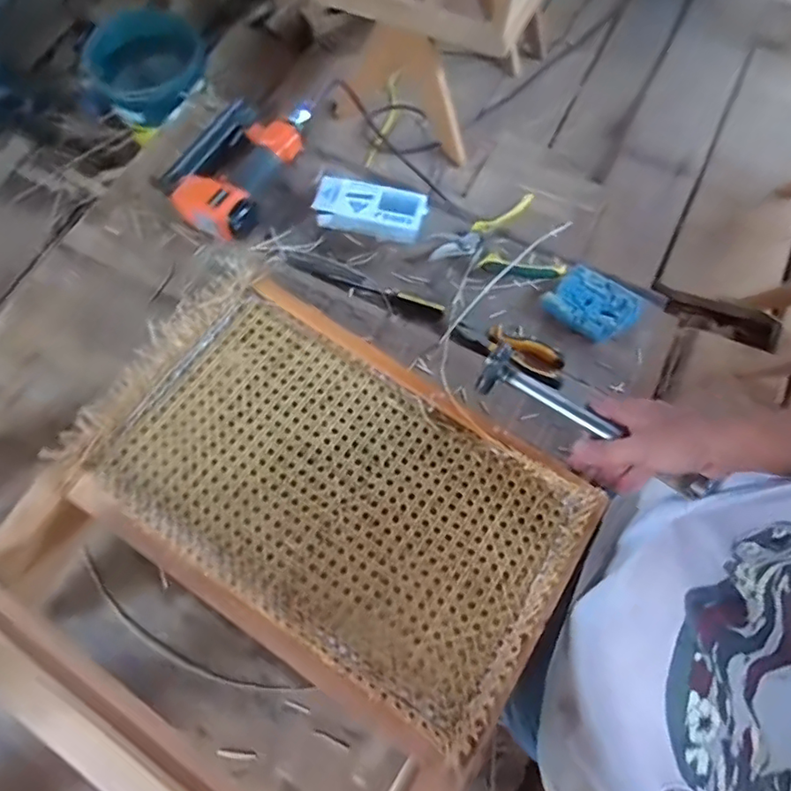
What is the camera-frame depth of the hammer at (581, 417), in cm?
54.9
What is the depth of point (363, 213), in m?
0.786
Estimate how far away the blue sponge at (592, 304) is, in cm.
76.3
